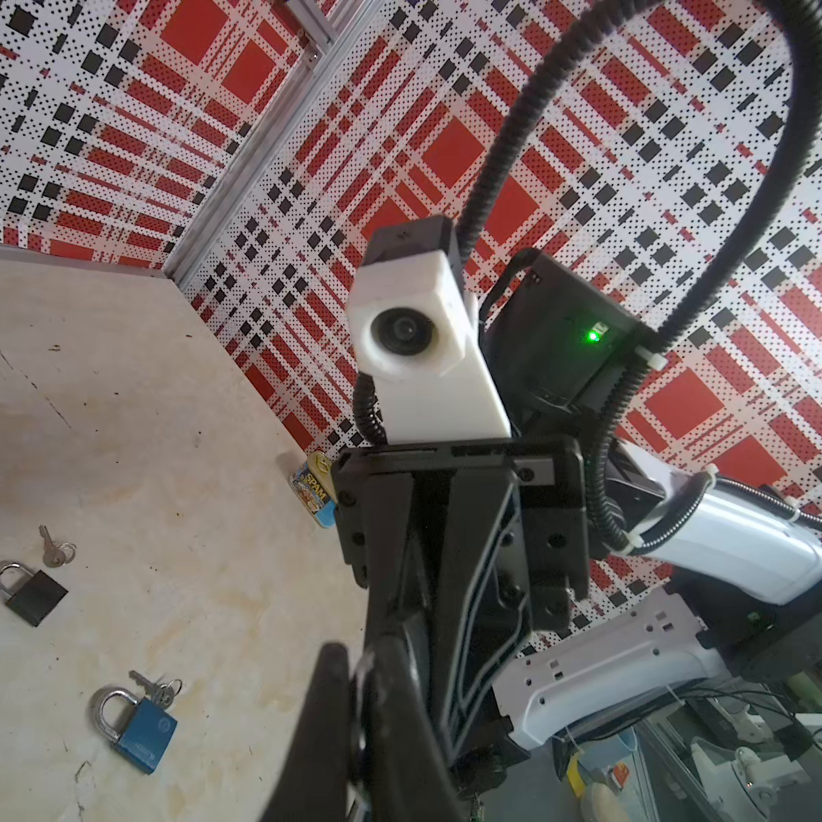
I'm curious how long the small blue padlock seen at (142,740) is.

2.6in

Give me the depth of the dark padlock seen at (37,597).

14.3in

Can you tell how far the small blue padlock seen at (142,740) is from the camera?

13.7in

